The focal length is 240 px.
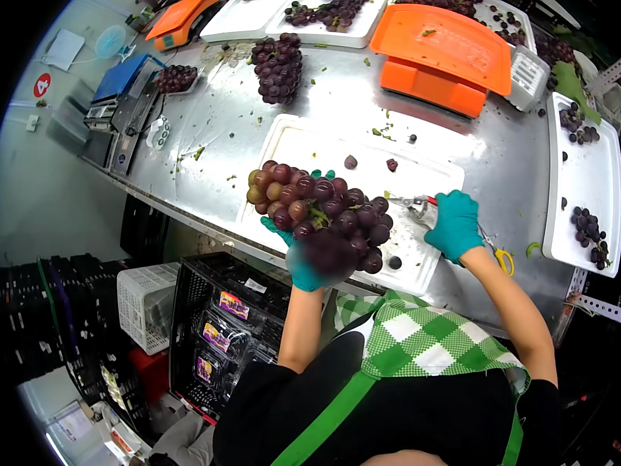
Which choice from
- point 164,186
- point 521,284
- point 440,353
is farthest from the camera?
point 164,186

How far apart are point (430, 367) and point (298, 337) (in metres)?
0.240

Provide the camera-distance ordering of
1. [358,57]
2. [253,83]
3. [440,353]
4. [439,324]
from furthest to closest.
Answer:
[253,83] > [358,57] > [439,324] > [440,353]

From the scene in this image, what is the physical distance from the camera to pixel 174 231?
5.953 ft

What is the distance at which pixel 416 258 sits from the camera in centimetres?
44.2

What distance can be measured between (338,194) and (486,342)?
0.257 m

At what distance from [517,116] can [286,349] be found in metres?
0.765

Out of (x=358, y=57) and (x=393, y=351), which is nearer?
(x=393, y=351)

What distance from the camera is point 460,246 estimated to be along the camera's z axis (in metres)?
0.295

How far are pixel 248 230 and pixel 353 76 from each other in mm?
465

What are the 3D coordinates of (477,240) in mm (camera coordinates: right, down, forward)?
(247, 11, 294)

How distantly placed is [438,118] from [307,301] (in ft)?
1.586

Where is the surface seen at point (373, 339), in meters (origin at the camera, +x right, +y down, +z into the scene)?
(0.056, 0.099, 0.200)

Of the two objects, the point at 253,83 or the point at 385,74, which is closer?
the point at 385,74

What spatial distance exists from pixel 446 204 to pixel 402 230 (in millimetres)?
123

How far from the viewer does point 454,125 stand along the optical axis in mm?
439

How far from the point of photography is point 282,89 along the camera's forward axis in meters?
0.461

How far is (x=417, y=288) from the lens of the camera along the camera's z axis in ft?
1.376

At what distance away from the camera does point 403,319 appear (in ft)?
0.712

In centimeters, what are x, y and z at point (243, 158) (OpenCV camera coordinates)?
(-17.5, -18.7, 57.0)

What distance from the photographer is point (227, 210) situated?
1.904ft

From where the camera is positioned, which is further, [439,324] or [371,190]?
[371,190]

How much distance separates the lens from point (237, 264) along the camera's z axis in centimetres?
76.1
